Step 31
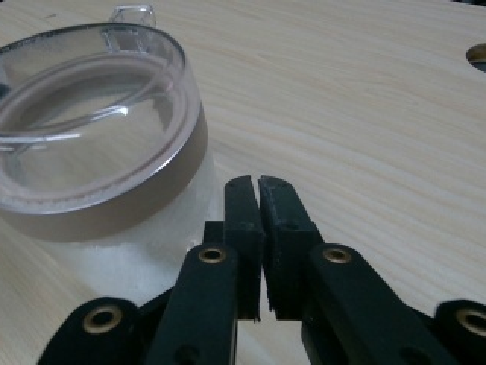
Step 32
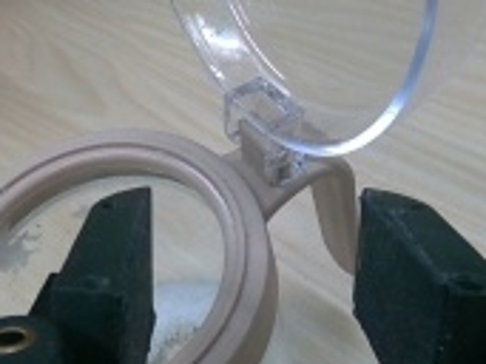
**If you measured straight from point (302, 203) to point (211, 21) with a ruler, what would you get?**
12.0 cm.

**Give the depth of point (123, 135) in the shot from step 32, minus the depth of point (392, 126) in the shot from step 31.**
-7.2 cm.

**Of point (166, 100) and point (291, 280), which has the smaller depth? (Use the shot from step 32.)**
Point (291, 280).

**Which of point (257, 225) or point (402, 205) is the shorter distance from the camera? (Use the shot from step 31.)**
Point (257, 225).

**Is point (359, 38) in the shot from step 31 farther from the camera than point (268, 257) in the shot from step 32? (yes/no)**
Yes.

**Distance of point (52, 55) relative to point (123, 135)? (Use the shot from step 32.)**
20.0 cm.

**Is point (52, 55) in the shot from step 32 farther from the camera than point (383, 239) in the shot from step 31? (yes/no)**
Yes.

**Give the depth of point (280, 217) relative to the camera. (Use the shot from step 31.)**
8.2 cm.

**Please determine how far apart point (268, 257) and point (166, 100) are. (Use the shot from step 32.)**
17.9 cm.

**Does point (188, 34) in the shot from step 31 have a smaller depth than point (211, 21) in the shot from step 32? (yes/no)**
No.

